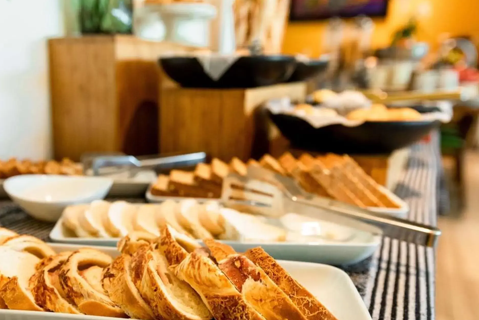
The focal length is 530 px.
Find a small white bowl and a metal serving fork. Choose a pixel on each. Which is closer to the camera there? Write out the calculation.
Small white bowl: pixel (54, 192), depth: about 72.9 cm
Metal serving fork: pixel (308, 204), depth: about 56.5 cm
Depths: 56.5 < 72.9
Closer: metal serving fork
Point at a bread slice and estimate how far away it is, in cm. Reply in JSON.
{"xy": [298, 295], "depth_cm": 38.4}
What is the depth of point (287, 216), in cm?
58.9
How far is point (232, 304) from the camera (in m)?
0.366
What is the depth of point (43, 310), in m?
0.399
